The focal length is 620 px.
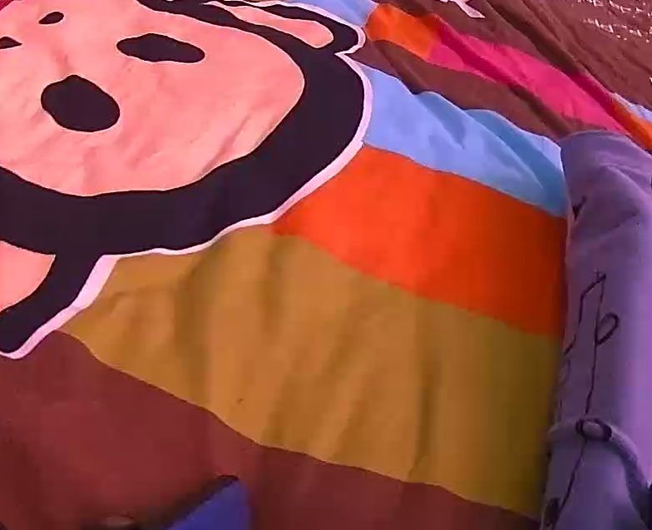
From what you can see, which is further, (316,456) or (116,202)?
(116,202)

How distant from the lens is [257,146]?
0.264m

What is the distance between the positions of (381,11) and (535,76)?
0.131 meters

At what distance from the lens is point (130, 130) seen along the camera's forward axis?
0.825 feet

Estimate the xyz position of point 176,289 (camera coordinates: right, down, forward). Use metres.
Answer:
(-0.048, 0.007, 0.193)

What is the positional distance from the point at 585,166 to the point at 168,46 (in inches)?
8.71

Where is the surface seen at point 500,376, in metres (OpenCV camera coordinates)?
(0.057, 0.037, 0.195)

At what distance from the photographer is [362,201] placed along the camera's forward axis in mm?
253

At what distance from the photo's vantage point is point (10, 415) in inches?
5.63

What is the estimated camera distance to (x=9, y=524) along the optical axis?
124 millimetres

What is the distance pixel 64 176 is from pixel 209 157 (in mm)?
61

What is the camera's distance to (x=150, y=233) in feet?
0.685

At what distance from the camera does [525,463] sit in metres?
0.168

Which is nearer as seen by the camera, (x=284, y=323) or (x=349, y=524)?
(x=349, y=524)

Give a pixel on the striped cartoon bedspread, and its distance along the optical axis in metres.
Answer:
[307,277], 0.212 metres

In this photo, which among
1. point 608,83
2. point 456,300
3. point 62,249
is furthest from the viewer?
point 608,83

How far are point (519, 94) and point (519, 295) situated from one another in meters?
0.210

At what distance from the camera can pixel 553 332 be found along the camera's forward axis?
0.216 metres
